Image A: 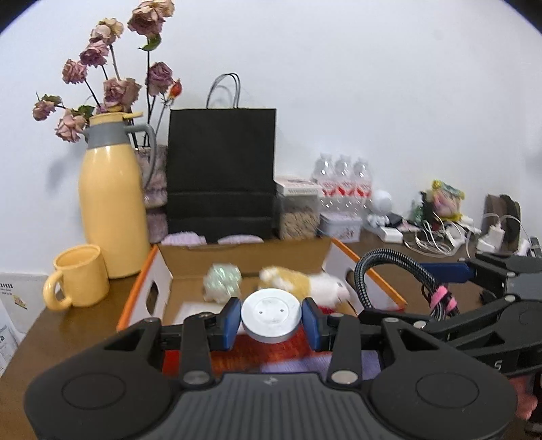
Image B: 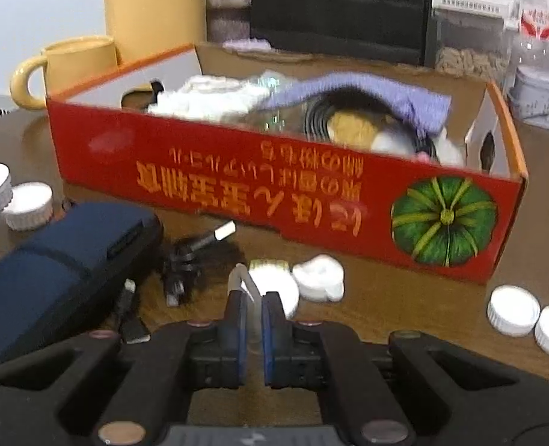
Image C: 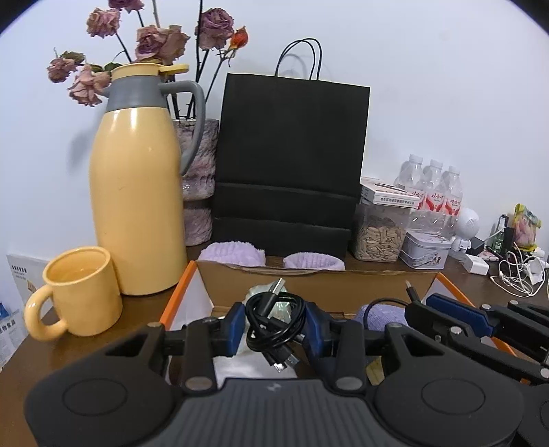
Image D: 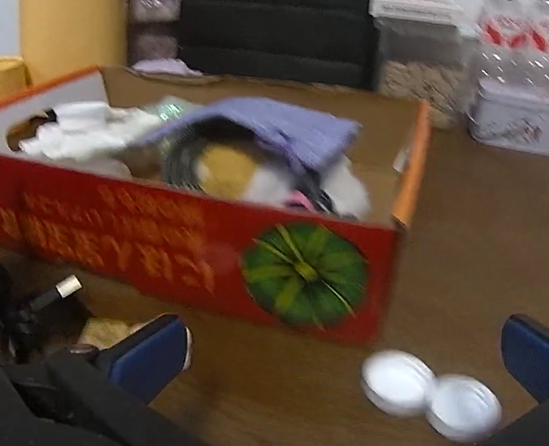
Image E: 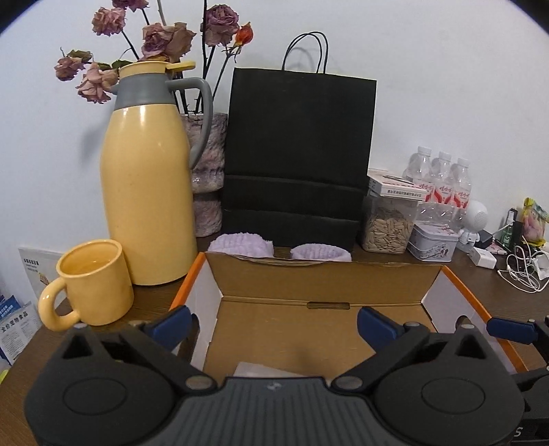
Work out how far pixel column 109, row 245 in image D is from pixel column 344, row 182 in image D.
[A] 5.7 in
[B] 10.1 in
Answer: A
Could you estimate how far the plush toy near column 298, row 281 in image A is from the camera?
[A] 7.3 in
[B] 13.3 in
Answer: B
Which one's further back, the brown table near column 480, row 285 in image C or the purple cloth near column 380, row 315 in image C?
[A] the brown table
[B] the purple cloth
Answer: A
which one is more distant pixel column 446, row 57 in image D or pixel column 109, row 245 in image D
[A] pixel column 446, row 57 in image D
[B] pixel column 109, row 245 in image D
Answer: A
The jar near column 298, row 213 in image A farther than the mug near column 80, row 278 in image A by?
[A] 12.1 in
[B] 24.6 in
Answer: A
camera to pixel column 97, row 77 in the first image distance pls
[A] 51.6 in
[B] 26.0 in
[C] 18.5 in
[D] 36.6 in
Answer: C
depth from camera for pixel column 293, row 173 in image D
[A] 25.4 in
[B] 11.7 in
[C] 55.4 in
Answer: B
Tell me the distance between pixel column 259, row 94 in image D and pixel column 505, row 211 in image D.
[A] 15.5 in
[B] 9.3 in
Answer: B
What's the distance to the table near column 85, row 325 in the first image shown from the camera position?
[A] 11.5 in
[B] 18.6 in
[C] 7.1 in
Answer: A
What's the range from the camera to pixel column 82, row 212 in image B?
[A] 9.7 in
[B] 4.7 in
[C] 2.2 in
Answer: A
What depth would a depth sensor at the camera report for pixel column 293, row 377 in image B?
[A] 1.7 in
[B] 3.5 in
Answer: B
